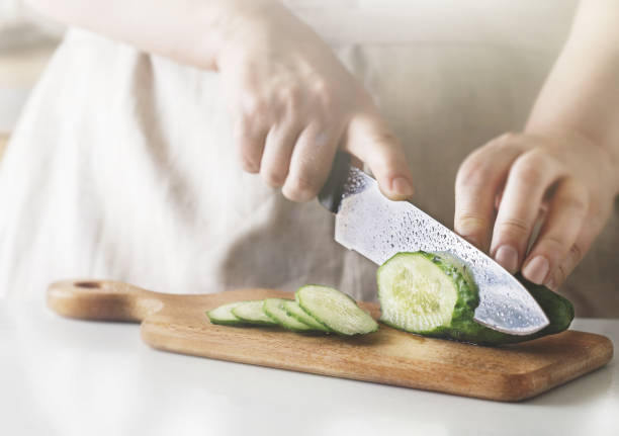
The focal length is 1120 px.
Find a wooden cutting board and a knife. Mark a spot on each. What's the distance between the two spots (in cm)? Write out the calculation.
Wooden cutting board: pixel (335, 349), depth ~ 68.9 cm
Knife: pixel (426, 235), depth ~ 72.5 cm
Offset across the image ~ 9.2 cm
Depth offset = 72.5 - 68.9 = 3.6 cm
Distance = sqrt(offset across the image**2 + depth offset**2) = sqrt(9.2**2 + 3.6**2) = 9.9 cm
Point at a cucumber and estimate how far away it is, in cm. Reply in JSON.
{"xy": [451, 299], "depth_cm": 69.5}
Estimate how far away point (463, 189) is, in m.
0.74
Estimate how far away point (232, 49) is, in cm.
84.0
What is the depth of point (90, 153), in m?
0.99
